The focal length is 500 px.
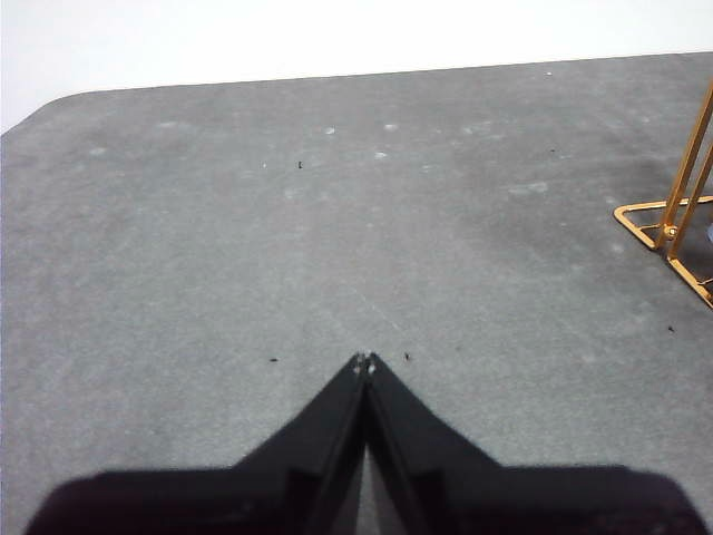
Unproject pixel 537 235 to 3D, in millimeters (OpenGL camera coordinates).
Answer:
(122, 23, -358)

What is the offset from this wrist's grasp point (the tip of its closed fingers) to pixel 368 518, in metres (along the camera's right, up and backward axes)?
(0.001, -0.073, -0.070)

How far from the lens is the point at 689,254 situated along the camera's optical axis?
331mm

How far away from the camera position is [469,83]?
0.632 metres

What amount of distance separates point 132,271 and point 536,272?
0.268 metres

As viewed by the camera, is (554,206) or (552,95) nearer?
(554,206)

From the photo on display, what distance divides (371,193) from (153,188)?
0.623 feet

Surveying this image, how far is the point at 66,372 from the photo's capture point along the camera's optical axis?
27.2 centimetres

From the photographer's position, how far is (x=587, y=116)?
52.7 cm

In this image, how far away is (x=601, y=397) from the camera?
24.4cm

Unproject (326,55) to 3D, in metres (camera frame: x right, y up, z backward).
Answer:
(-0.050, 0.284, -0.676)

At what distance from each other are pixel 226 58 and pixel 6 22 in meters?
0.271

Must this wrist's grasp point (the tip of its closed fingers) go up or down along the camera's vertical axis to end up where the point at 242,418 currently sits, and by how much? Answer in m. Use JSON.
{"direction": "down", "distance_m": 0.045}

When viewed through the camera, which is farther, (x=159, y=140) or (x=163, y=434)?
(x=159, y=140)

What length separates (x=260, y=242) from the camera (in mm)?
365

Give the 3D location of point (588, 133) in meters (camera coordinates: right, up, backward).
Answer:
(0.217, 0.131, -0.493)

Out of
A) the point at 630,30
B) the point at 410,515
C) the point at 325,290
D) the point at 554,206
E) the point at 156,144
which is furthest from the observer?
the point at 630,30

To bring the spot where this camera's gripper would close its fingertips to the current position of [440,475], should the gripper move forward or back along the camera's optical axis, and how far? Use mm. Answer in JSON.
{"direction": "back", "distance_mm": 75}

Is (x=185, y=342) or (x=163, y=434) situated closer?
(x=163, y=434)

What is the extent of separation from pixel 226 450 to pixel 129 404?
6.1 centimetres

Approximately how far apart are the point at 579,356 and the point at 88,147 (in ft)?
1.639

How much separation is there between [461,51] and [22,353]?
0.614 m

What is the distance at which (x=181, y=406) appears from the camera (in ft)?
0.823

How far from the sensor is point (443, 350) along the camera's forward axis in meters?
0.273

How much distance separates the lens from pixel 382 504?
0.320 feet

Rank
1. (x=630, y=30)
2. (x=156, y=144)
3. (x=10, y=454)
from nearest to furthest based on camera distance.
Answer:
(x=10, y=454) → (x=156, y=144) → (x=630, y=30)

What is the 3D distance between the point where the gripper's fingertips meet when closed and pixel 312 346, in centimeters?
15.1
